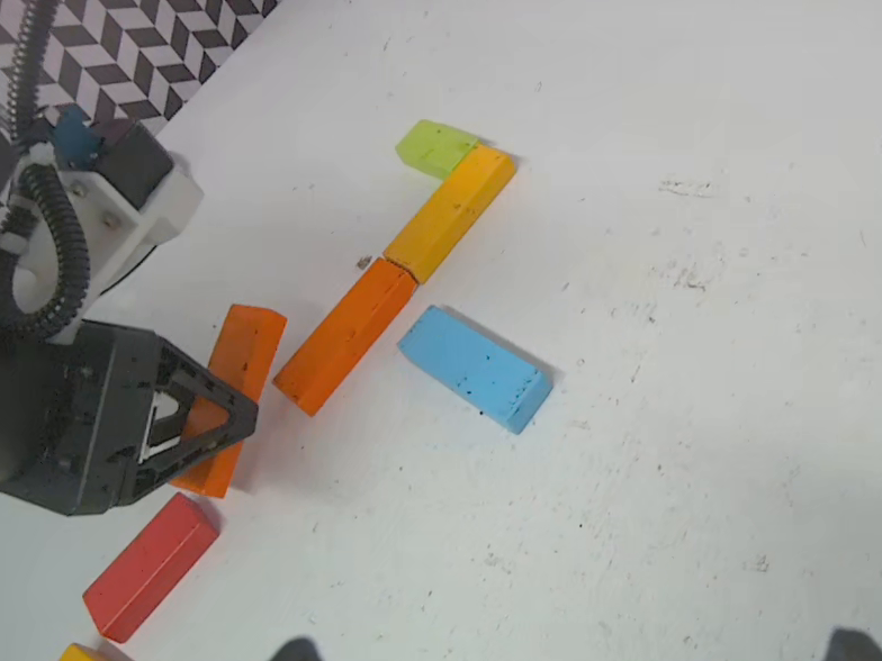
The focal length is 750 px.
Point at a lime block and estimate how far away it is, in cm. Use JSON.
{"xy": [434, 146], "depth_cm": 49.0}
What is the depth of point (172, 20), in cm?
76.4
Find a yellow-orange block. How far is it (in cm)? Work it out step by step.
Location: (451, 210)
Opposite edges: (403, 269), (500, 151)
Size in the image = sqrt((500 - 403)^2 + (269 - 151)^2) = 153 px
Physical size ≈ 9.0 cm
Depth = focal length * physical size / size in the image = 750 * 9.0 / 153 = 44.1 cm
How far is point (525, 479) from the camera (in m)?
0.332
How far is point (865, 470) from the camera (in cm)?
28.5
